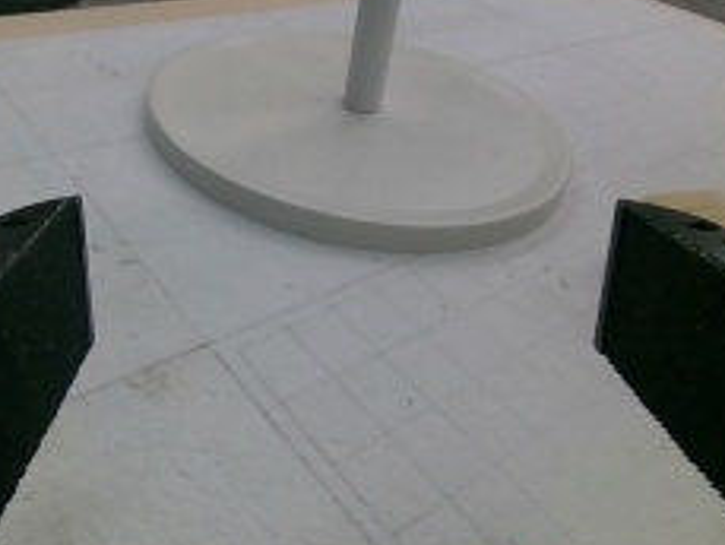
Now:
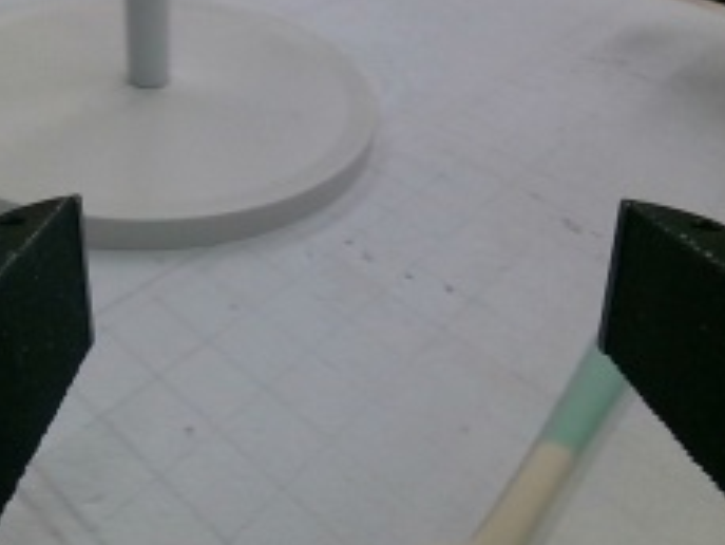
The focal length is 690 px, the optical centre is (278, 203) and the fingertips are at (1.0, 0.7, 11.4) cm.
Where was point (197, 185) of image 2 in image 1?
[410, 199]
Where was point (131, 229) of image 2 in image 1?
[352, 228]
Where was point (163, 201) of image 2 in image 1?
[381, 208]
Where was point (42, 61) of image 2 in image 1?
[268, 81]
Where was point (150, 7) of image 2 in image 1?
[376, 41]
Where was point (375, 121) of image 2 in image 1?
[570, 167]
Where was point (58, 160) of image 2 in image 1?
[288, 163]
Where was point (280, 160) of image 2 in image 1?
[483, 188]
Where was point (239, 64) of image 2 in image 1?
[440, 102]
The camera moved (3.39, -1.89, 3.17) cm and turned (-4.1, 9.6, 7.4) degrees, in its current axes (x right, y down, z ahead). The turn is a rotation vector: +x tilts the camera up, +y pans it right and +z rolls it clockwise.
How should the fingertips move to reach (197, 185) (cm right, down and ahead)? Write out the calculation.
Same point in image 1: (410, 199)
Lens distortion: small
Without the rotation = (410, 199) rotated by (4.1, -9.6, -7.4) degrees = (289, 141)
Parallax in x = 289 - 197 = 92 px
Pixels from centre = 289 - 278 = 11 px
Depth = (focal length × move right - pixels from centre × move ahead) / parallax = (690 × 3.39 - 11 × 3.17) / 92 = (2339.1 - 34.87) / 92 = 2304.23 / 92 = 25.0 cm
Right of the camera = (x - centre x) × depth / focal length = (197 - 278) × 25.0 / 690 = -2.9 cm
Down from the camera = (y - centre y) × depth / focal length = (185 - 203) × 25.0 / 690 = -0.7 cm
From the fingertips = (right, down, depth) - fingertips = (-2.9, -0.7, 25.0) - (1.0, 0.7, 11.4) = (-3.9, -1.4, 13.6) cm
Would the fingertips close on that exact spot? no
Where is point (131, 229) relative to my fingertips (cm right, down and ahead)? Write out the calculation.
Same point in image 1: (352, 228)
Lens distortion: small
Without the rotation = (352, 228) rotated by (4.1, -9.6, -7.4) degrees = (236, 176)
Parallax in x = 236 - 131 = 105 px
Pixels from centre = 236 - 278 = -42 px
Depth = (focal length × move right - pixels from centre × move ahead) / parallax = (690 × 3.39 - (-42) × 3.17) / 105 = (2339.1 - (-133.14)) / 105 = 2472.24 / 105 = 23.5 cm
Right of the camera = (x - centre x) × depth / focal length = (131 - 278) × 23.5 / 690 = -5.0 cm
Down from the camera = (y - centre y) × depth / focal length = (229 - 203) × 23.5 / 690 = 0.9 cm
From the fingertips = (right, down, depth) - fingertips = (-5.0, 0.9, 23.5) - (1.0, 0.7, 11.4) = (-6.0, 0.2, 12.1) cm
Would the fingertips close on that exact spot? no
